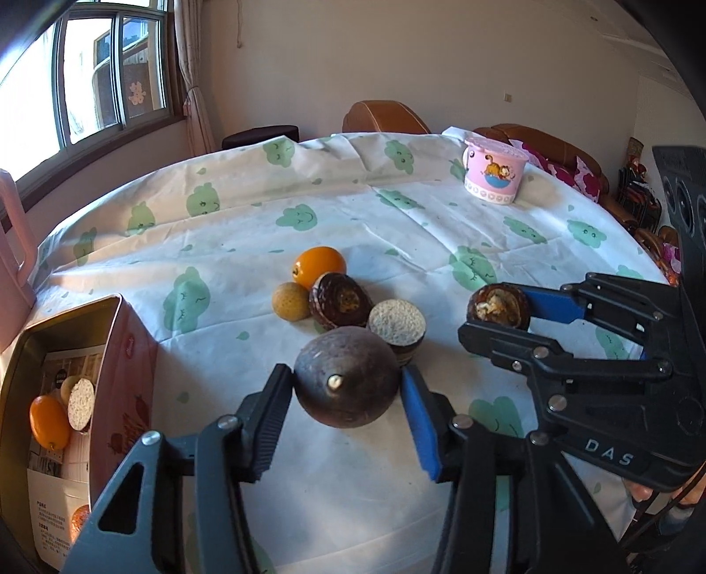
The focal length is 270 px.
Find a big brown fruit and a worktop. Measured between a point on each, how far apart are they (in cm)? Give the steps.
Big brown fruit: pixel (346, 382), depth ~ 9.8 cm
Worktop: pixel (353, 212), depth ~ 28.7 cm
Gap across the image ~ 13.0 cm
Depth gap = 28.7 - 9.8 = 18.9 cm
Straight-line distance = sqrt(gap across the image**2 + depth gap**2) = sqrt(13.0**2 + 18.9**2) = 22.9 cm
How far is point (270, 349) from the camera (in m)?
0.159
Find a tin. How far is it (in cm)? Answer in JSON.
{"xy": [128, 335], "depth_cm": 12.2}
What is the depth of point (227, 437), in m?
0.066
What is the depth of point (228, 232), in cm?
26.1
